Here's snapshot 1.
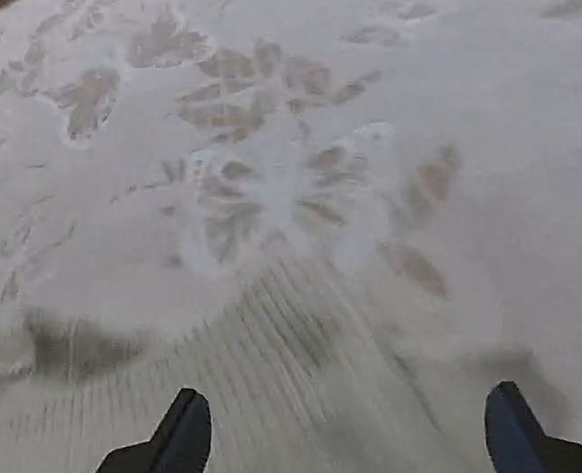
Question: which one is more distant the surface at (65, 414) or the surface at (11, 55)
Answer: the surface at (11, 55)

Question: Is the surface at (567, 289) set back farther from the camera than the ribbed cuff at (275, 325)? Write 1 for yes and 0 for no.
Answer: 0

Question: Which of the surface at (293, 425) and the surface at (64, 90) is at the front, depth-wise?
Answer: the surface at (293, 425)

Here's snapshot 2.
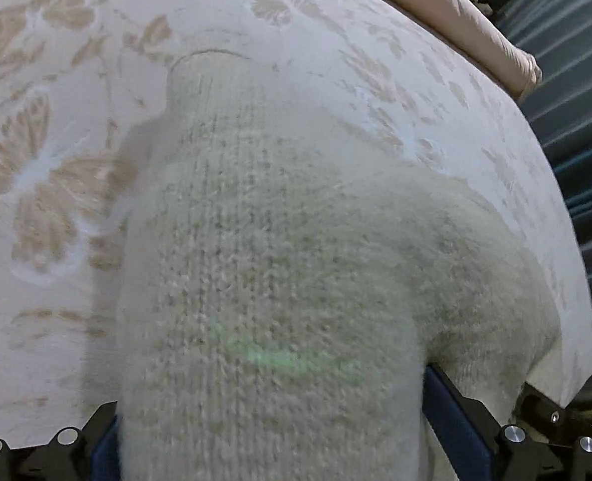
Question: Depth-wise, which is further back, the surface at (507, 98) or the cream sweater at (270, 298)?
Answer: the surface at (507, 98)

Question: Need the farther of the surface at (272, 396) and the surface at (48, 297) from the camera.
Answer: the surface at (48, 297)

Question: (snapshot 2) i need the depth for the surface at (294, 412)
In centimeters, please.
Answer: 6.0 centimetres

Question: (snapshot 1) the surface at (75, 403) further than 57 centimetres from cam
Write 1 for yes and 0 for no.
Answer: 0

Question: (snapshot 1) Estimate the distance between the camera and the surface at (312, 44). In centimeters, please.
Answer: 35.3 centimetres

